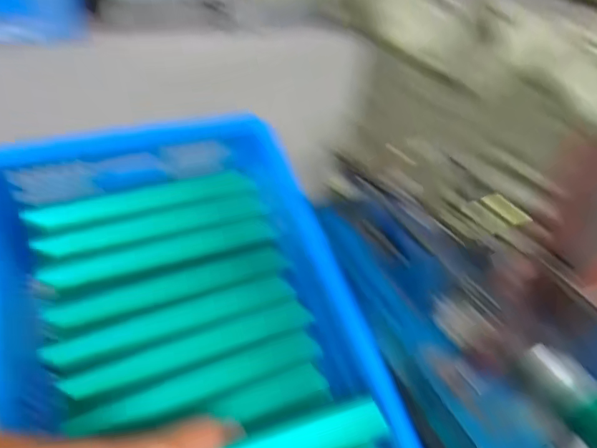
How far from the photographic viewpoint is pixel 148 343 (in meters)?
0.695

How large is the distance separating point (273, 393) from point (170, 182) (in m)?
0.411

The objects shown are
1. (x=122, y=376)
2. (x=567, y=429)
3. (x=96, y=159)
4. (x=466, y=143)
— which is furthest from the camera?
(x=466, y=143)

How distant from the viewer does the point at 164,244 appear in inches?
30.90

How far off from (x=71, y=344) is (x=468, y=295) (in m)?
0.545

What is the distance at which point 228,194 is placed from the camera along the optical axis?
2.770 ft

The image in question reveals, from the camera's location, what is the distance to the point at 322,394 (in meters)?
0.707

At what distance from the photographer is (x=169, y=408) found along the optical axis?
0.659 metres

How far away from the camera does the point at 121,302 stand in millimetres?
722

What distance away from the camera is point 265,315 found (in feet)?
2.483

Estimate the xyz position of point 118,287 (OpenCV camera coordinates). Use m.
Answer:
(-0.282, 0.099, 0.734)

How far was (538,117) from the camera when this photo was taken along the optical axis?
98.5 centimetres

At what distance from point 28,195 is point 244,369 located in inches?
17.55

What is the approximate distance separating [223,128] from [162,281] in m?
0.263

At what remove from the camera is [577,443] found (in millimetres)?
461

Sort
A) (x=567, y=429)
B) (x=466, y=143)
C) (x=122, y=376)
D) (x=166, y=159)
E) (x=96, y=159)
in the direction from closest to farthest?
(x=567, y=429) → (x=122, y=376) → (x=96, y=159) → (x=166, y=159) → (x=466, y=143)

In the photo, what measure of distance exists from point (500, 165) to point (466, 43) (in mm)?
299

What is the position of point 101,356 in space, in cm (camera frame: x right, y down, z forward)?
(-28.2, 19.0, 67.1)

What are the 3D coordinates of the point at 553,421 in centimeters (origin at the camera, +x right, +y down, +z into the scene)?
(25.8, 19.9, 47.3)

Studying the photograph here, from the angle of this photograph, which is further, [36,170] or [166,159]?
[166,159]

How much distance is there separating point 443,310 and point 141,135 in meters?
0.528

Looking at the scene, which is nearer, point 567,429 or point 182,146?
point 567,429

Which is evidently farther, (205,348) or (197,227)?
(197,227)
